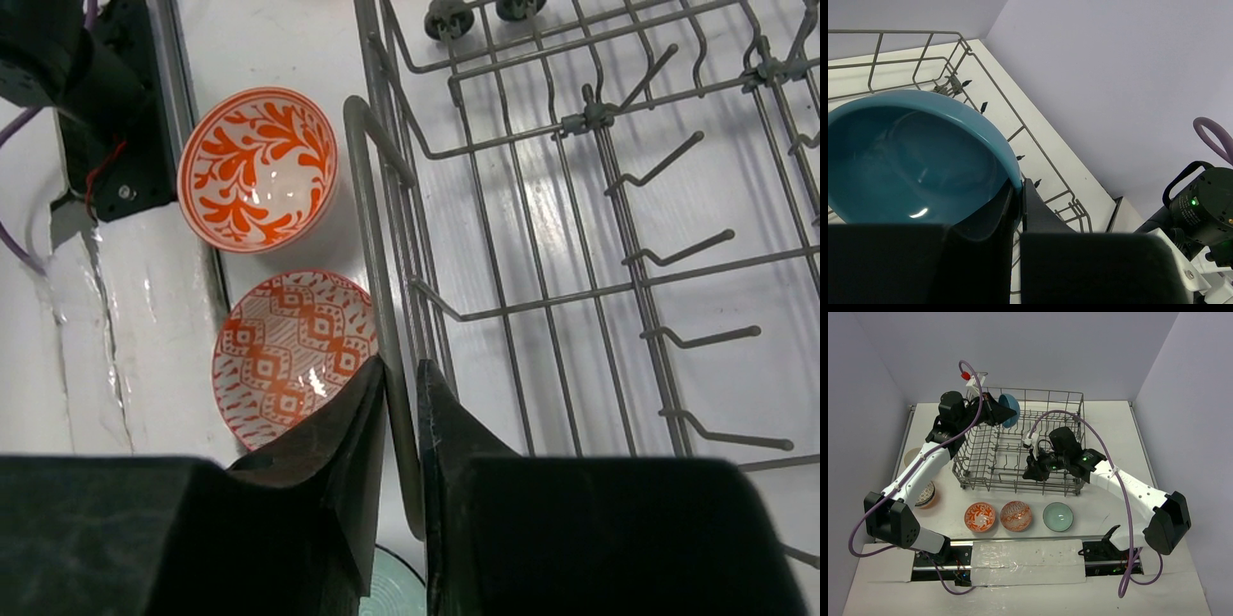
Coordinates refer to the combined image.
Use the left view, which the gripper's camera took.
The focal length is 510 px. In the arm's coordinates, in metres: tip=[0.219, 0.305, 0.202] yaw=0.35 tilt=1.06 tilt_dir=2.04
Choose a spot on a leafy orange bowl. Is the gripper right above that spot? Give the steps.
Leafy orange bowl: at (255, 167)
Where the gripper would land: (474, 381)
Offset right in the image ≈ -0.159 m
Offset up in the image ≈ 0.158 m
Image right, in the arm's axes = (cos(yaw), sin(yaw)) = (cos(0.35), sin(0.35)) = (0.939, 0.343)
Image up, in the arm's axes = (-sin(yaw), cos(yaw)) = (-0.343, 0.939)
Move = offset right × image right + offset up × image up = -0.159 × (0.939, 0.343) + 0.158 × (-0.343, 0.939) = (-0.203, 0.094) m
New position = tip + move = (0.219, 0.305) + (-0.203, 0.094) = (0.016, 0.399) m
Distance to move = √((-0.203)² + 0.094²) = 0.224 m
Lined up (within 0.02 m)? 0.224 ≥ 0.02, so no
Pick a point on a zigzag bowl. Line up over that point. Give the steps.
Zigzag bowl: at (294, 359)
Where the gripper would land: (474, 381)
Offset right in the image ≈ -0.125 m
Offset up in the image ≈ 0.015 m
Image right, in the arm's axes = (cos(yaw), sin(yaw)) = (cos(0.35), sin(0.35)) = (0.939, 0.343)
Image up, in the arm's axes = (-sin(yaw), cos(yaw)) = (-0.343, 0.939)
Move = offset right × image right + offset up × image up = -0.125 × (0.939, 0.343) + 0.015 × (-0.343, 0.939) = (-0.123, -0.029) m
New position = tip + move = (0.219, 0.305) + (-0.123, -0.029) = (0.096, 0.276) m
Distance to move = √((-0.123)² + (-0.029)²) = 0.126 m
Lined up before the move (within 0.02 m)? 0.126 ≥ 0.02, so no
